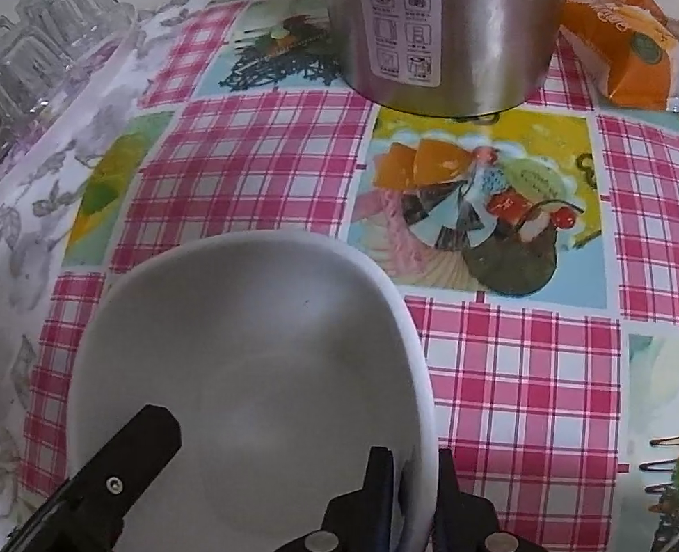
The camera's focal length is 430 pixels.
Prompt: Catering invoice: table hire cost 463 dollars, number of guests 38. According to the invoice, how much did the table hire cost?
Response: The table hire cost 463 dollars.

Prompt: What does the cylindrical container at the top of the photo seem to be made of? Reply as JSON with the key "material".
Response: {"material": "metal"}

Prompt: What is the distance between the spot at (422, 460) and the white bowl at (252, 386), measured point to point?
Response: 8.7 cm

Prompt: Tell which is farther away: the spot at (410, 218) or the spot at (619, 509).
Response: the spot at (410, 218)

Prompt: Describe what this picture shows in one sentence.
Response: A black gripper holds the rim of a white bowl over a colourful patterned tablecloth, with a silver container, an orange packet and some clear glassware nearby.

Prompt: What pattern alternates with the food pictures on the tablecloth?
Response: It is a pink and white checked pattern.

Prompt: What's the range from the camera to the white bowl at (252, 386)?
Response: 15.9 cm

